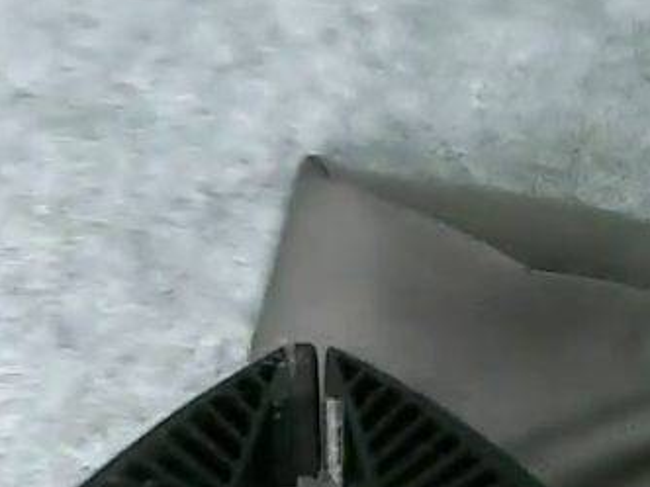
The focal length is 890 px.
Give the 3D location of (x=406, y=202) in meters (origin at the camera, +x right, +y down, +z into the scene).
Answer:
(0.015, -0.008, 0.165)

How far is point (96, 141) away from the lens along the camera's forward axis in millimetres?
167

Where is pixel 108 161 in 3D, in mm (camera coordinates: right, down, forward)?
(-41, -15, 168)

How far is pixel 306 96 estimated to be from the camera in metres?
0.163

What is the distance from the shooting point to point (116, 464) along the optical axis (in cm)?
10.1

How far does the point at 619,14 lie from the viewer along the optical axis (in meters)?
0.155

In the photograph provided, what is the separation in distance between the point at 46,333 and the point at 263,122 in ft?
0.202

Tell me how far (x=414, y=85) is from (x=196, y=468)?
3.40 inches

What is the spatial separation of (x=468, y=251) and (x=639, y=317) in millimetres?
33

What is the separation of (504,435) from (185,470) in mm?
84

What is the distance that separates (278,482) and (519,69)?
0.281 feet

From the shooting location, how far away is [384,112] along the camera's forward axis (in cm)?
16.3

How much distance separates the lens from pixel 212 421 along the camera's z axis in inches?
4.38

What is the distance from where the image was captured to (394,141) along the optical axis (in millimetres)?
165

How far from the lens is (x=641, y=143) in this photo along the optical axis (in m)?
0.162

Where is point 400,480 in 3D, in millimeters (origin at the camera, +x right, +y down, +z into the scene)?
(8, 26, 99)

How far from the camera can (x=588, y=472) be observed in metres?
0.171
